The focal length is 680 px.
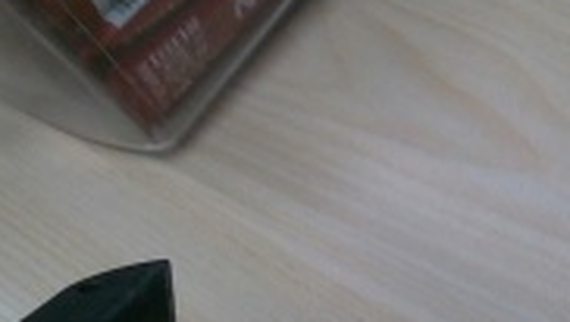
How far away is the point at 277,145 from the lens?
179 mm

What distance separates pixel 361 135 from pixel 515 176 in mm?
40

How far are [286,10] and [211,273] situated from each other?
8.4 cm

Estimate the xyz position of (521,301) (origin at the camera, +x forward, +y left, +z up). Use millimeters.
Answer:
(139, -51, -30)

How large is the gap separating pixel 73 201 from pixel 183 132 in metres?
0.032

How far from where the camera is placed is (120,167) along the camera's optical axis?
0.612 ft

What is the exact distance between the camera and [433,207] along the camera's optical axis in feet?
0.518

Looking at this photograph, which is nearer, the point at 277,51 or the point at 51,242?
the point at 51,242

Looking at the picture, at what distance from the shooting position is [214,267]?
0.533 ft

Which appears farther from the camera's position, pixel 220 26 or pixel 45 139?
pixel 45 139

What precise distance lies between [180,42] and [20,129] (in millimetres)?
59

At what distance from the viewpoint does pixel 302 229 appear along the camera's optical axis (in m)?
0.163

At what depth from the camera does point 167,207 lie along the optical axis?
175mm

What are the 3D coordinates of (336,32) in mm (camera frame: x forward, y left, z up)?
(198, -15, 36)

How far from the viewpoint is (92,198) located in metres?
0.182

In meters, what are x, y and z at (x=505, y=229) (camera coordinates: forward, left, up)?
(0.150, -0.050, -0.016)

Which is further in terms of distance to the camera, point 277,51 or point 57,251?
point 277,51

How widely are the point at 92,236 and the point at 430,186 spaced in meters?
0.082

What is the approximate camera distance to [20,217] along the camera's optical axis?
0.184 meters

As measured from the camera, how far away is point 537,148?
0.528 feet

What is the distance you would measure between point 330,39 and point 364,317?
8.5cm
